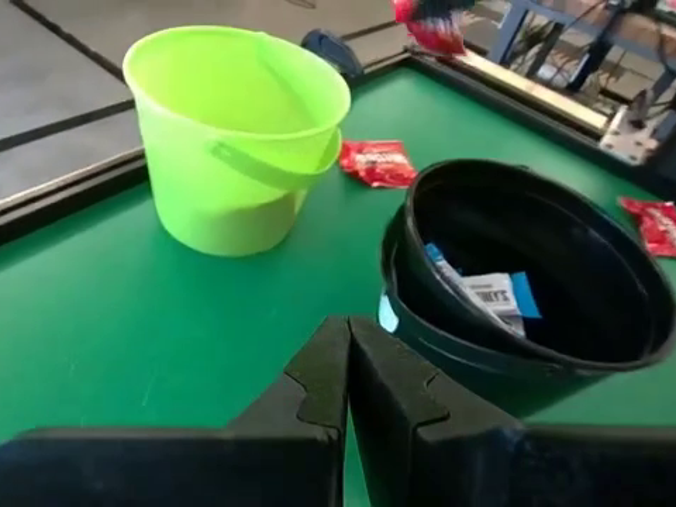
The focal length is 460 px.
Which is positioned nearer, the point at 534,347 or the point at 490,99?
the point at 534,347

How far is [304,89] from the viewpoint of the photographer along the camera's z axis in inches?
13.87

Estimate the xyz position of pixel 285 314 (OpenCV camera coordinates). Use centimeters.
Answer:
(-3.7, 4.3, 31.5)

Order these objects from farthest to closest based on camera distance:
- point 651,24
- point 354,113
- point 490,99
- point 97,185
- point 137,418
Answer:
1. point 651,24
2. point 490,99
3. point 354,113
4. point 97,185
5. point 137,418

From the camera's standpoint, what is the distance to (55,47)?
7.061 feet

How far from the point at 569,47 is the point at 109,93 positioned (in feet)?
7.897

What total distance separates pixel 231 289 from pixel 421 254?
0.156m

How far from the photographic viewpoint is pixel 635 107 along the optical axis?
2.263 feet

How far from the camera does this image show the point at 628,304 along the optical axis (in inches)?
10.28

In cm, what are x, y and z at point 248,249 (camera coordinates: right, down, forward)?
(-6.7, -0.3, 33.9)

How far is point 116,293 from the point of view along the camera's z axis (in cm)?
29.1

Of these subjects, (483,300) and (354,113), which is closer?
(483,300)

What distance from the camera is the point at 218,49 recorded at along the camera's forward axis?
343 mm

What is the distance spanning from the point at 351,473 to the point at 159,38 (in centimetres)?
30.4

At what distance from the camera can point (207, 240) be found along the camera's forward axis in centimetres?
32.4

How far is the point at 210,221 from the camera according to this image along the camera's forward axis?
30.9 centimetres

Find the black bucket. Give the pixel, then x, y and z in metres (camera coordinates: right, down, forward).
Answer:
(531, 280), at (0.131, 0.019, 0.317)

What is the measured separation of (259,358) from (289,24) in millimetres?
3198
